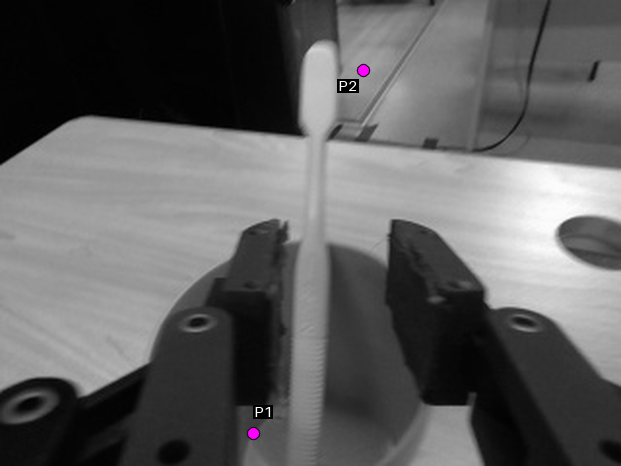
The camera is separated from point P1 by 19.6 centimetres.
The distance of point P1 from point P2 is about 211.1 centimetres.
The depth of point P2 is 208.6 centimetres.
